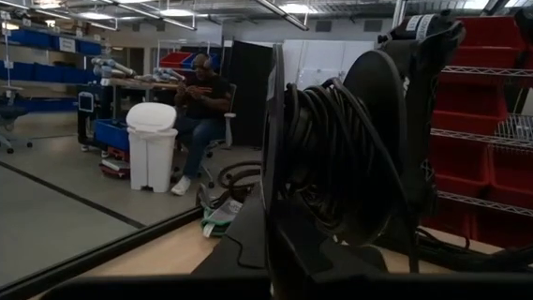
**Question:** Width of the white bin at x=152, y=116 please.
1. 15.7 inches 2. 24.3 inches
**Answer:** 1. 15.7 inches

